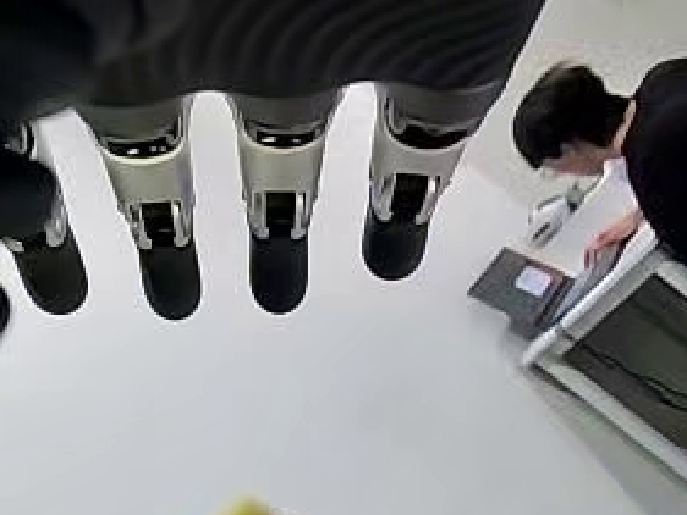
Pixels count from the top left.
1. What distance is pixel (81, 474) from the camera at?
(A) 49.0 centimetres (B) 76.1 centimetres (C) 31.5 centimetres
(B) 76.1 centimetres
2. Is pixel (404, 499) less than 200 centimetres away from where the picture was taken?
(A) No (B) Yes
(B) Yes
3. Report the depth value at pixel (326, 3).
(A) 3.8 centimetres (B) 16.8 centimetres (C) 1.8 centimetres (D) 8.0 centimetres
(D) 8.0 centimetres
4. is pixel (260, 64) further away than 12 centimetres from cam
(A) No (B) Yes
(A) No
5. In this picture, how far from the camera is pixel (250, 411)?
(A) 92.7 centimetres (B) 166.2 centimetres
(A) 92.7 centimetres
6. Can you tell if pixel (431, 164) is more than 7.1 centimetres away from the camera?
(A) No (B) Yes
(B) Yes
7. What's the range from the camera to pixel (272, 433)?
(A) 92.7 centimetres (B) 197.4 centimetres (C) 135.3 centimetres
(A) 92.7 centimetres
